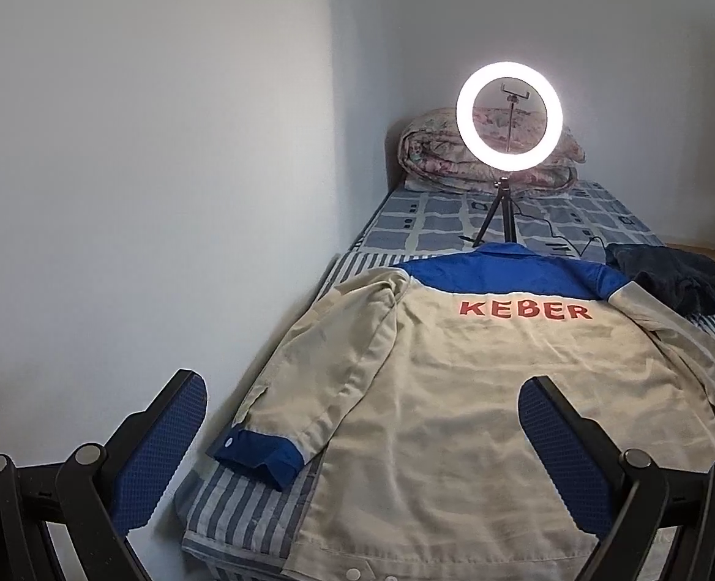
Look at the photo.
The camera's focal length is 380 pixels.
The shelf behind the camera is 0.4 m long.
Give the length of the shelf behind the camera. The shelf behind the camera is 0.4 m long.
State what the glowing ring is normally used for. Lighting photos or videos
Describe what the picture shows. A beige and blue jacket with KEBER in red letters lies spread out on a bed, with a lit ring light on a tripod, a folded floral quilt and a dark garment behind it, and two gripper fingers in the foreground.
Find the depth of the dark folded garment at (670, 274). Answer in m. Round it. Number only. 0.55
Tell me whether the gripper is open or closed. The gripper is open.
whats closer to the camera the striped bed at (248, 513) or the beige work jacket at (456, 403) striped bed
